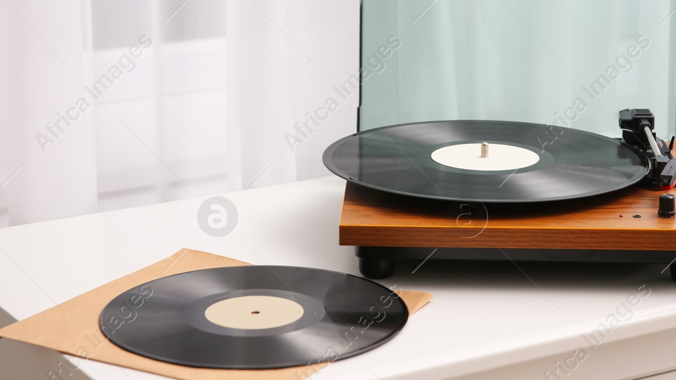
greater camera distance (the black vinyl disc near x=516, y=183, the turntable):
The turntable
greater camera distance (the white record label near x=485, y=163, point x=590, y=20):
Point x=590, y=20
point x=380, y=39 z-depth:
1.5 metres
